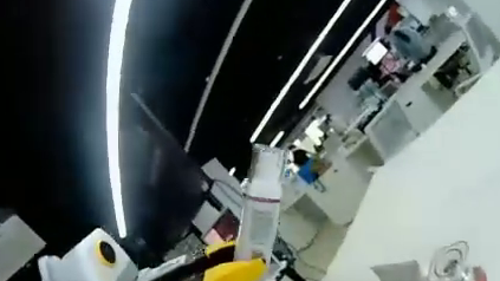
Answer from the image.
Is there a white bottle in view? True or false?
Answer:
True
